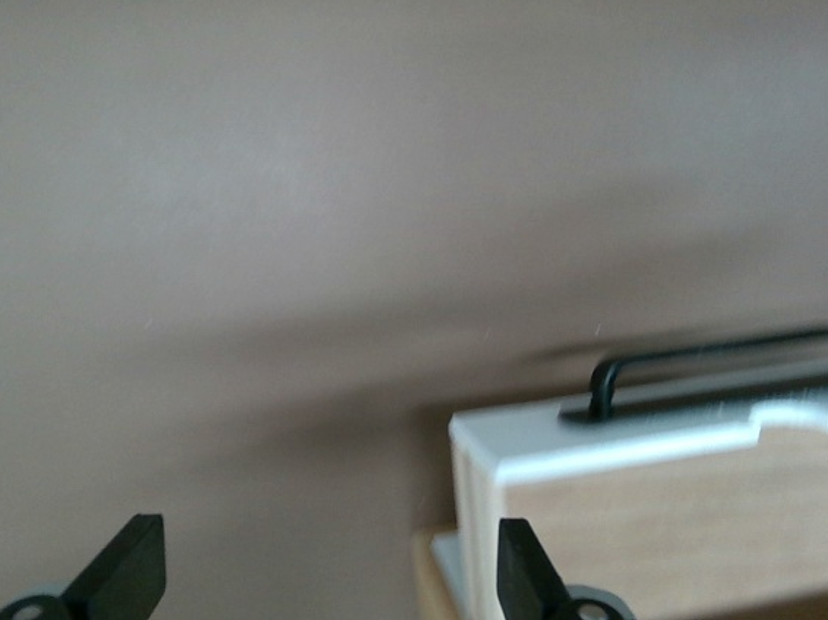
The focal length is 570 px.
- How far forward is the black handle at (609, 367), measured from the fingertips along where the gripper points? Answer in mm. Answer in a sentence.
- The approach depth from the fingertips to the black handle at (609, 367) is about 161 mm.
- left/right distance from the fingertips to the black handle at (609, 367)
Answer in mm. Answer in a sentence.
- The arm's lateral step to align the jaws with the black handle at (609, 367) is 148 mm right.
